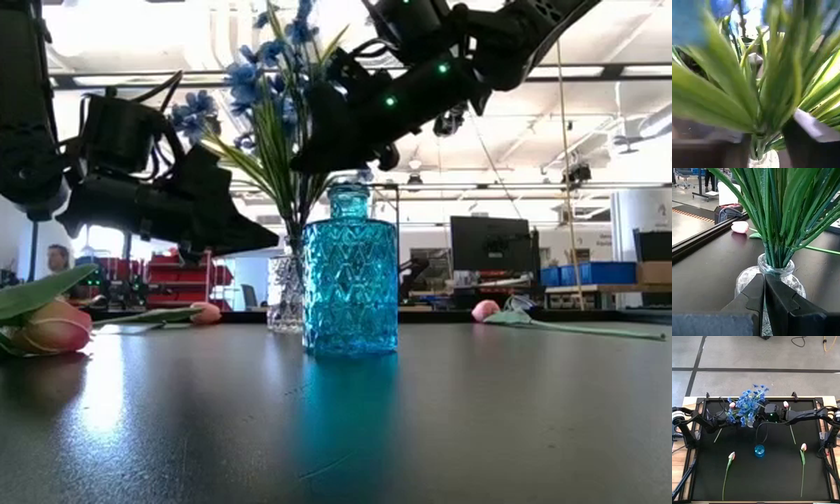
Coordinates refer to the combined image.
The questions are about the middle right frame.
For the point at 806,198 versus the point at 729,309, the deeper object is the point at 806,198.
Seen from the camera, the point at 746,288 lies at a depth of 7.9 cm.
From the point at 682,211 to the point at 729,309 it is 342.7 cm.
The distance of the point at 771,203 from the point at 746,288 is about 5.1 cm.
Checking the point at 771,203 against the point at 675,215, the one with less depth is the point at 771,203.
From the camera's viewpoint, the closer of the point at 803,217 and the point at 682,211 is the point at 803,217.
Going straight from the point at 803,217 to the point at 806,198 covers 1.1 cm.
